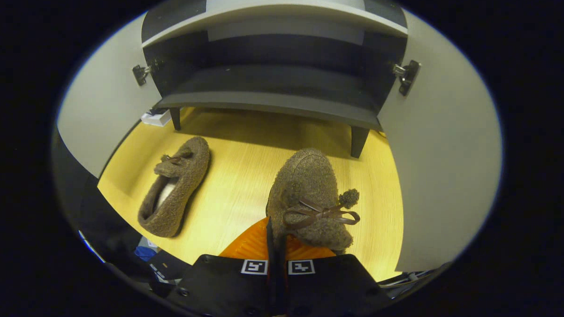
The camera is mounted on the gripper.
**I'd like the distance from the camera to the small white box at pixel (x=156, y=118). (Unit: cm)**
31.8

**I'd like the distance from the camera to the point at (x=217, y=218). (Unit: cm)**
21.4

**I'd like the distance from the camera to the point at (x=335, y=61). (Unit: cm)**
31.4

